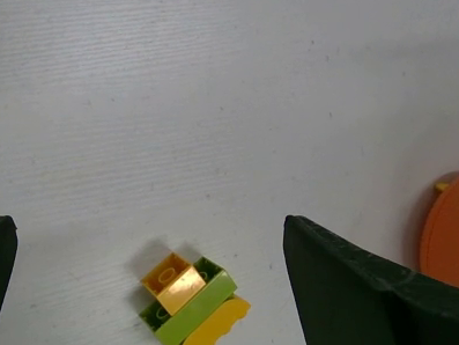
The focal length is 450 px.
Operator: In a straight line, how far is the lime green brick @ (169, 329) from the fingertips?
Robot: 169 mm away.
